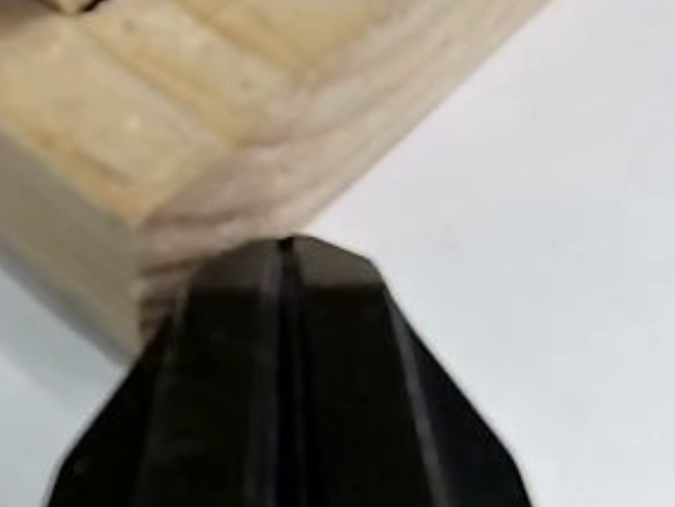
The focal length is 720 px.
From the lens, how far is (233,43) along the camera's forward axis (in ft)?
0.313

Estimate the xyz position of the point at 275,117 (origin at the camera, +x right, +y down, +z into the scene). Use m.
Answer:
(-0.008, -0.017, 0.088)

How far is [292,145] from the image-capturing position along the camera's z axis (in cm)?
9.4

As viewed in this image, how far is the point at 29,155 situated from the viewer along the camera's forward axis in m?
0.083

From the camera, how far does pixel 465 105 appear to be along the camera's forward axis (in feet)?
0.429

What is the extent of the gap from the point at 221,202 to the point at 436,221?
0.041 m

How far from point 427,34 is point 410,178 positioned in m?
0.023

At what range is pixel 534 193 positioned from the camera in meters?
0.120

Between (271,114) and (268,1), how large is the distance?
0.077ft

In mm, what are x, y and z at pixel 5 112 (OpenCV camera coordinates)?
(-42, -18, 86)

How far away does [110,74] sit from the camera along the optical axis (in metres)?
0.091

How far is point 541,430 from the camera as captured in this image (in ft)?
0.319

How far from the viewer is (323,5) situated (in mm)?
102

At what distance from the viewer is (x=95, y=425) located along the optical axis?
0.212 ft

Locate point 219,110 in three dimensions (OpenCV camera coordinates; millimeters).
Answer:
(-15, -18, 87)

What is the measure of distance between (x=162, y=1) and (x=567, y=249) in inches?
2.79

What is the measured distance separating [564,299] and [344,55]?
0.047m
